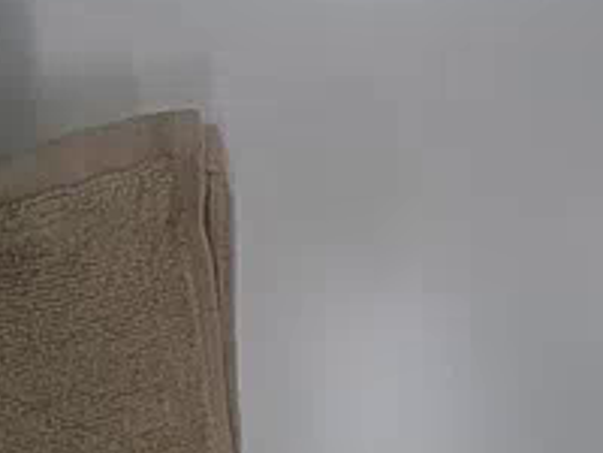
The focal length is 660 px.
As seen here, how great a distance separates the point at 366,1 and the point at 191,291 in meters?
0.12

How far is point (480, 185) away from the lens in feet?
0.96

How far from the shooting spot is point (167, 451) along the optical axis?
245mm

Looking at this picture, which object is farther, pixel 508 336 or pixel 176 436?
pixel 508 336

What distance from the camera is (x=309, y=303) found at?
0.26 m

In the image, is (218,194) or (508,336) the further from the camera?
(508,336)

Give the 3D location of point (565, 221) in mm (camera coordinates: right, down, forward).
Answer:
(126, -2, 326)

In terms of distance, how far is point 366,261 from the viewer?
27.2 centimetres

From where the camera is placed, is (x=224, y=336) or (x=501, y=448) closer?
(x=224, y=336)

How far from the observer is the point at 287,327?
26.1cm

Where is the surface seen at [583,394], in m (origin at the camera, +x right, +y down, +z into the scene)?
(0.152, 0.091, 0.370)

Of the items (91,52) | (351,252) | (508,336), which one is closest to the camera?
(91,52)

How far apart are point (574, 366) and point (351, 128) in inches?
7.85

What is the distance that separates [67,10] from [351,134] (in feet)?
0.37

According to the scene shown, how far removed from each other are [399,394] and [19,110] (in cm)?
20.3

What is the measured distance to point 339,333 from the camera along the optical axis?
0.28m

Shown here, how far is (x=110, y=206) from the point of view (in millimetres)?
210

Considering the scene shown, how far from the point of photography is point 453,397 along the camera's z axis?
0.32 metres

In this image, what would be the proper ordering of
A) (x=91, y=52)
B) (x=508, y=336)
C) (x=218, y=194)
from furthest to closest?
(x=508, y=336) > (x=218, y=194) > (x=91, y=52)

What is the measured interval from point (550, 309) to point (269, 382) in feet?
0.51

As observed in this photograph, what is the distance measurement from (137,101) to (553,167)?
0.655 feet

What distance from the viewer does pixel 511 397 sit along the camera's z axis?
34.0 cm

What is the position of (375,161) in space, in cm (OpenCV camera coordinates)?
(2.8, -2.6, 26.2)
